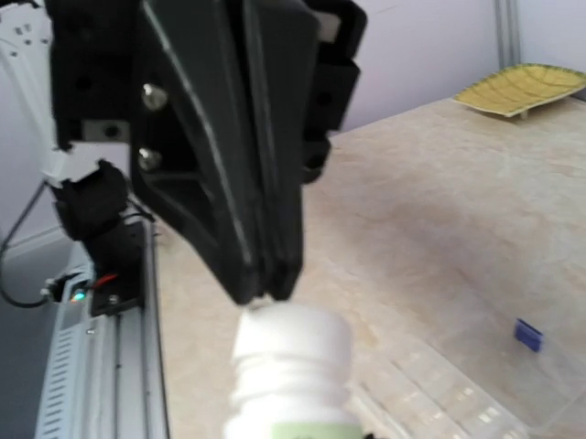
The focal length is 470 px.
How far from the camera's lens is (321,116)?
0.551 feet

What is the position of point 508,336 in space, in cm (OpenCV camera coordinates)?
(17.9, 9.5, 35.3)

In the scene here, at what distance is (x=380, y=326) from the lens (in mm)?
402

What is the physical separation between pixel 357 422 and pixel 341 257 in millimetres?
417

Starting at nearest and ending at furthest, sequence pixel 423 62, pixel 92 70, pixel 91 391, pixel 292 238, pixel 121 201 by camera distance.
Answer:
1. pixel 292 238
2. pixel 92 70
3. pixel 91 391
4. pixel 121 201
5. pixel 423 62

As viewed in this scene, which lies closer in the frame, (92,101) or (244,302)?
(244,302)

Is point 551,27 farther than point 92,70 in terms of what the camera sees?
Yes

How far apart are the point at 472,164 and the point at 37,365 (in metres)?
0.59

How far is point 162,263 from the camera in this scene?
1.901 ft

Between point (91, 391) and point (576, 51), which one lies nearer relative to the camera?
point (91, 391)

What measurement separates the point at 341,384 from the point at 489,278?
0.37 metres

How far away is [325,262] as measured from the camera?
0.50 meters

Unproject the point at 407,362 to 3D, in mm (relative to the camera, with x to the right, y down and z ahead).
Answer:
(96, 115, 360)

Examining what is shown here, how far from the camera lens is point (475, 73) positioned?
2.890 feet

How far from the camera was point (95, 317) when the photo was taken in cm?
51.0

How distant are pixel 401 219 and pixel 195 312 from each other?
0.832 feet

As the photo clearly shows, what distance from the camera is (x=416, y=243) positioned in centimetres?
48.7

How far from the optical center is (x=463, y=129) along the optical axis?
691 mm

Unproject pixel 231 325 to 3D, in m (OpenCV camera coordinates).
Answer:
(-0.056, 0.104, 0.453)

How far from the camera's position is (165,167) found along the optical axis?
13.5 centimetres

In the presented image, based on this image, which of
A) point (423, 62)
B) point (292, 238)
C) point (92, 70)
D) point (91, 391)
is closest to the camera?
point (292, 238)

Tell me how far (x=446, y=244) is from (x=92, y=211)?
15.37 inches

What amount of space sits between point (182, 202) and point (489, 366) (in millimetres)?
304
